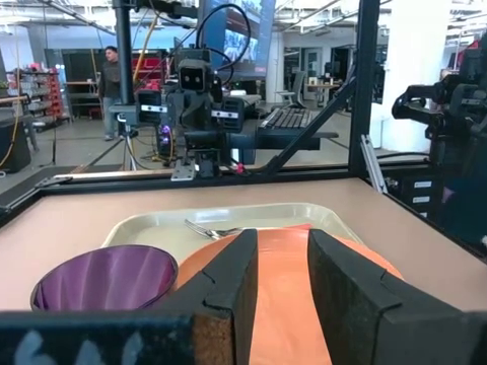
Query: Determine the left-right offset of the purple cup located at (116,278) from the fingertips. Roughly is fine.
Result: left by 11 centimetres
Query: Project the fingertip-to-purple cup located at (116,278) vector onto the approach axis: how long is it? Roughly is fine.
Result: approximately 11 centimetres
